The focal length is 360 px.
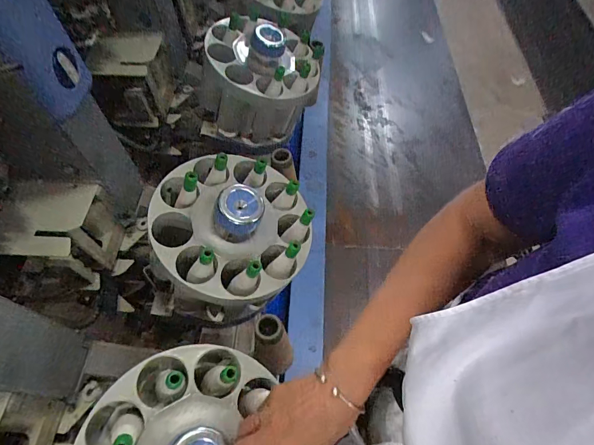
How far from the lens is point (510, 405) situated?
0.193 m

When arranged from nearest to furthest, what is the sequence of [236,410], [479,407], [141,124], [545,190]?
[479,407] < [545,190] < [236,410] < [141,124]

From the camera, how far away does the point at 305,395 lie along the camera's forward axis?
0.347 m

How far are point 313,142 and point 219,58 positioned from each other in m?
0.573

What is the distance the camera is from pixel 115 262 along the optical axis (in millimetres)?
676

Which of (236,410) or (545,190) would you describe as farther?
(236,410)

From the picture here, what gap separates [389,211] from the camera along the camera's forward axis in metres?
1.544

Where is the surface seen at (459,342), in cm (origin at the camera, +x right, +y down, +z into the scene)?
(9.7, 7.2, 21.8)

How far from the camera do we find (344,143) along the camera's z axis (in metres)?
1.953

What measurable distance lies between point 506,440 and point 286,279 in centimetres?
37.3

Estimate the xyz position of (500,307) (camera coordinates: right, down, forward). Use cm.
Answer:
(11.3, 4.7, 20.1)

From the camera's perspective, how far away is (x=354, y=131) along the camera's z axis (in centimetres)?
210.2

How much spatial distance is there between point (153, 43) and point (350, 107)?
1587 millimetres

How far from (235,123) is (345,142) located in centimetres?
124.9

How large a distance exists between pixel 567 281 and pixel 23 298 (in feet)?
2.486

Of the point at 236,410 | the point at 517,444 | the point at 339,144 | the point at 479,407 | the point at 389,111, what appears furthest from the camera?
the point at 389,111

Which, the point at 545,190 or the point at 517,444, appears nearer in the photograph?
the point at 517,444

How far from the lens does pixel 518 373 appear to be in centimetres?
19.4

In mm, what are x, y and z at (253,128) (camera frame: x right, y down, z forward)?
(-98, -213, 820)

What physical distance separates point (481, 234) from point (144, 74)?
68.8 cm

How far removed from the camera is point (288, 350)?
64.4 cm

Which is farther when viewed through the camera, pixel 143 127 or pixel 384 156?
pixel 384 156

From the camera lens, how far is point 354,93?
225.5cm
